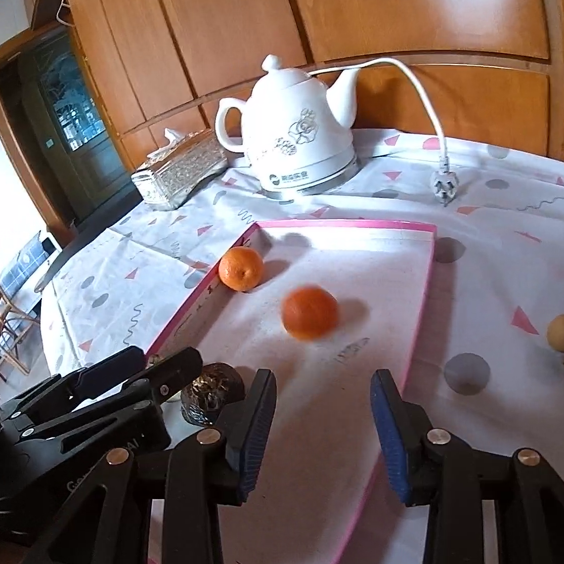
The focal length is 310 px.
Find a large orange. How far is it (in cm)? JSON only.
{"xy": [308, 309], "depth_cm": 20.4}
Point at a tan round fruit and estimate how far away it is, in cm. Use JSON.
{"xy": [563, 332], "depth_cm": 16.1}
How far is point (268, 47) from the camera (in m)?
0.43
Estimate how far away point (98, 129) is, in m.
2.87
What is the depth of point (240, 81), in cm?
52.2
